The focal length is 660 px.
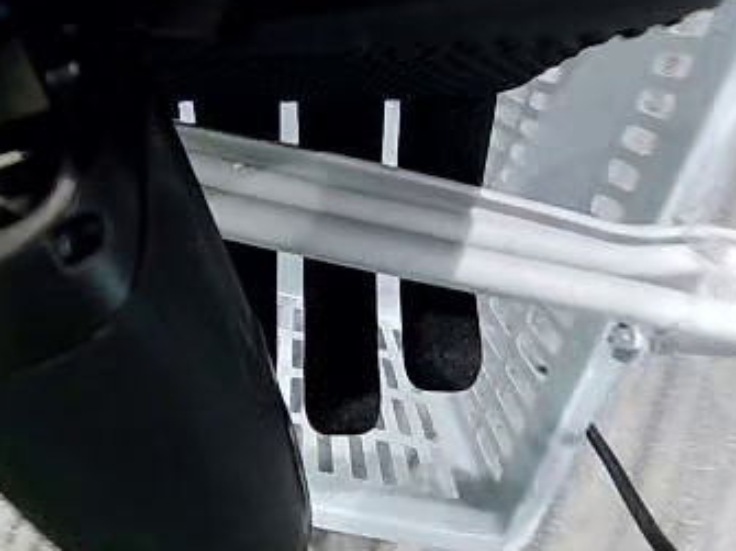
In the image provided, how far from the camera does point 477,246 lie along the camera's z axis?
10.2cm

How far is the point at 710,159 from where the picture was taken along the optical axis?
0.831 ft

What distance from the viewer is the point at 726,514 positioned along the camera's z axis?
2.246 ft

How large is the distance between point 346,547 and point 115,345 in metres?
0.622

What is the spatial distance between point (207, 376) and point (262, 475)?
0.74 inches

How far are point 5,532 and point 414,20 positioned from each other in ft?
2.220

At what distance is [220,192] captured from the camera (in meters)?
0.099

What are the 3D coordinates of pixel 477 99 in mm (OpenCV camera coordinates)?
(16, -25, 99)

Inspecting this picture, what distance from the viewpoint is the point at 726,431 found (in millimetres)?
712

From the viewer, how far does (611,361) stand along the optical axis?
234 mm

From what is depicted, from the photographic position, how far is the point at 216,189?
9.9 cm

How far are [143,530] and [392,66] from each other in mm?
56

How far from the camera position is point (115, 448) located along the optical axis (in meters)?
0.058

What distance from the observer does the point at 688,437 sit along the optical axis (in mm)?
705

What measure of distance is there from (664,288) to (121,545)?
3.49 inches

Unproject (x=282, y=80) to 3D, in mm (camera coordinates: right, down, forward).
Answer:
(-9, -21, 72)

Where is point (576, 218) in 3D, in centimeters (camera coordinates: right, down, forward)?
(3.3, -0.9, 11.0)
